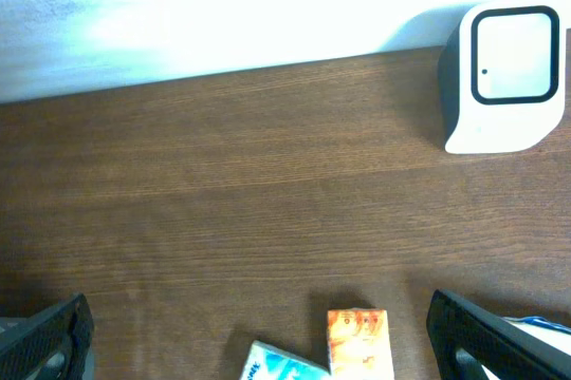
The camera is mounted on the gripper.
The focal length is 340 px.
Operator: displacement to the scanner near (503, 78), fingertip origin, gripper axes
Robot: Right: 0.221 m, up: 0.028 m and forward: 0.255 m.
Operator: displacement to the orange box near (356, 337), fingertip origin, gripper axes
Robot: Right: 0.084 m, down: 0.179 m and forward: 0.145 m.
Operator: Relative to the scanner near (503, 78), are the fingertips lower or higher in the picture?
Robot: Lower.
